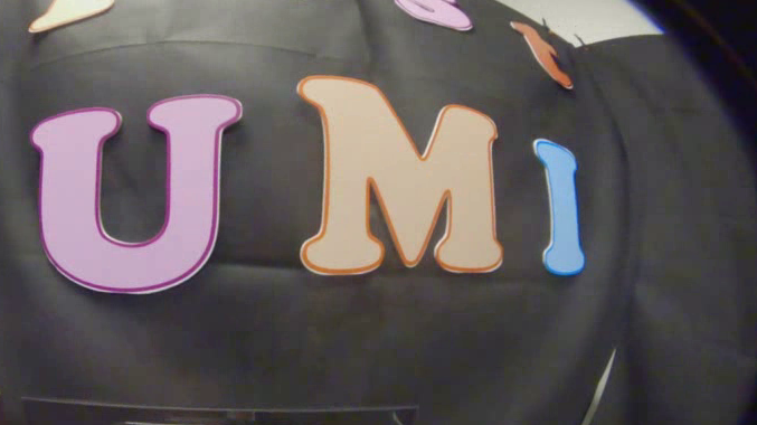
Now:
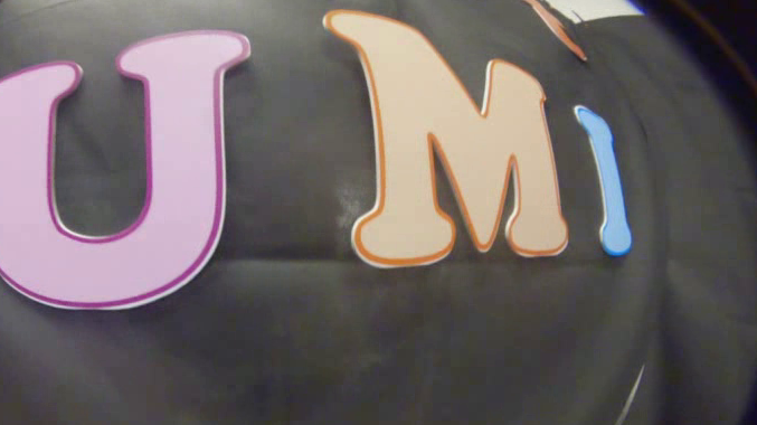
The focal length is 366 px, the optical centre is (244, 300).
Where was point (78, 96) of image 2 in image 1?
[118, 138]
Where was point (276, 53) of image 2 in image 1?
[263, 109]
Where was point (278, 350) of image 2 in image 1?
[250, 330]
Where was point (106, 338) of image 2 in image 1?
[130, 315]
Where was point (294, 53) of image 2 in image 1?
[276, 109]
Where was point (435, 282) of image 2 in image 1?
[371, 288]
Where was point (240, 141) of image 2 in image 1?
[231, 183]
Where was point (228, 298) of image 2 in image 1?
[217, 290]
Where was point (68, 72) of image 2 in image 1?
[111, 117]
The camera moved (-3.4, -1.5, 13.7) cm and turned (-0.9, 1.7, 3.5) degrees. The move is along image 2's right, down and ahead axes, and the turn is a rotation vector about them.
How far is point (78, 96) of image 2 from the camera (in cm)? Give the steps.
Same point in image 1: (118, 138)
Lens distortion: too large to triangulate
Estimated depth: about 26.8 cm
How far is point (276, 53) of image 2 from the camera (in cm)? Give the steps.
Same point in image 1: (263, 109)
Lens distortion: too large to triangulate
Estimated depth: about 25.4 cm
